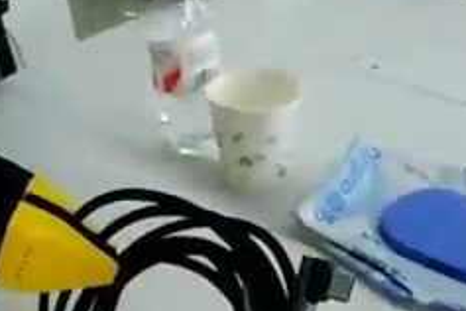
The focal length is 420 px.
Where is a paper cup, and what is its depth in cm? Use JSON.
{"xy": [260, 124], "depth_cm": 27.6}
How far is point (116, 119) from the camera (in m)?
0.440
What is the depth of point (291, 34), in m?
0.625
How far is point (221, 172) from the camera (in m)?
0.352
